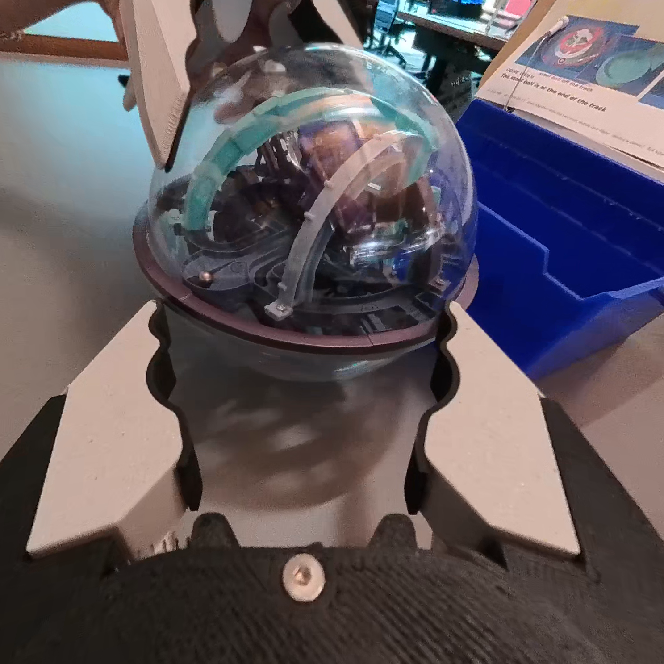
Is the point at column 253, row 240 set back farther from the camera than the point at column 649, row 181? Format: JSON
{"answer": false}

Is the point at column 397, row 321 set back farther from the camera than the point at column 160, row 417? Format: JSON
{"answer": true}

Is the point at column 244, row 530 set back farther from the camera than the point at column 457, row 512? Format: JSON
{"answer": true}

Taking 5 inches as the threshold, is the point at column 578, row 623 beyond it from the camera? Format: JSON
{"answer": false}

